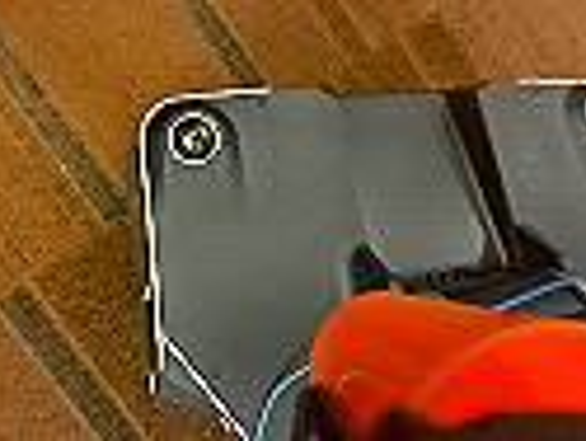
d_depth(pixel (119, 372), pixel (236, 194)): 21.4 cm.
pixel (508, 53) depth (from camera): 90.5 cm.
pixel (264, 63) distance from viewpoint: 76.5 cm.
estimated 3D distance, pixel (2, 335) to pixel (522, 227): 74.1 cm.
viewer distance to pixel (466, 363): 10.8 cm.
pixel (2, 335) distance to camera: 62.0 cm.
pixel (522, 227) camera depth: 52.2 cm.
